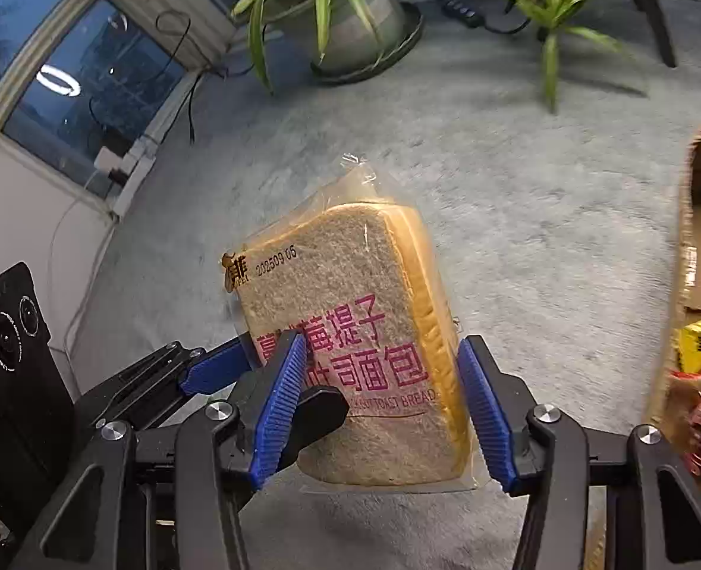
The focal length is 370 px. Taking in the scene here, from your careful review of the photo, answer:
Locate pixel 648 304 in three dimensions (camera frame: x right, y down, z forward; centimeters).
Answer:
(17.0, 1.6, 15.9)

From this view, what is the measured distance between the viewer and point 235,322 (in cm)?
33.3

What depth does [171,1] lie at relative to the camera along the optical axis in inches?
20.64

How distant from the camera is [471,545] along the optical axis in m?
0.169

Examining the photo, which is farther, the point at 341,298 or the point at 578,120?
the point at 578,120

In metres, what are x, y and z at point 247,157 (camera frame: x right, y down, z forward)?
(-0.131, -0.156, 0.426)

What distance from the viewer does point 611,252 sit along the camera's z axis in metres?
0.180

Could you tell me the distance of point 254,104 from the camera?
47.5 cm

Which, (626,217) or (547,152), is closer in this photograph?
(626,217)

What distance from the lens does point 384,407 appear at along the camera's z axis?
113 millimetres

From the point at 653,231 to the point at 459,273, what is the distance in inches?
5.25

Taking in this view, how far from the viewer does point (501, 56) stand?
26.9cm

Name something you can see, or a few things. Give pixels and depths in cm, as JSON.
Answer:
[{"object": "bread", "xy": [357, 348], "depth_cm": 11.3}]

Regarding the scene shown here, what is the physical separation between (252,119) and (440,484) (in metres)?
0.485

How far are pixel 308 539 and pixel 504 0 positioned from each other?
1.787ft

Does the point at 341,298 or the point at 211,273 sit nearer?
the point at 341,298

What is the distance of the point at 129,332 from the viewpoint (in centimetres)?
45.2

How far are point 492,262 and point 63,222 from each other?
2.455ft
